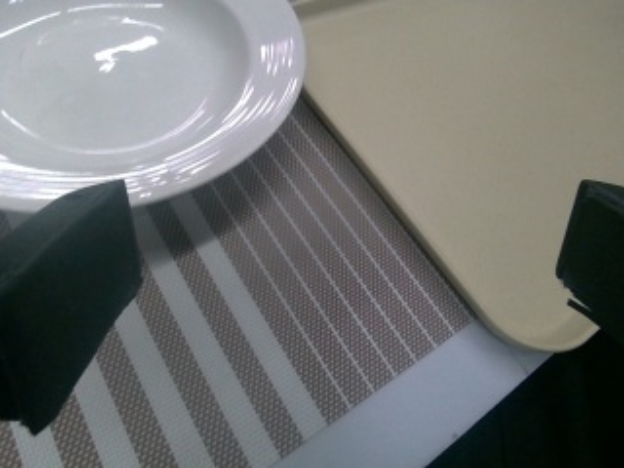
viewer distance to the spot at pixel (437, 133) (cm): 26.3
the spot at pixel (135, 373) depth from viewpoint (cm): 17.3
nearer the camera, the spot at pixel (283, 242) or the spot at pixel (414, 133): spot at pixel (283, 242)
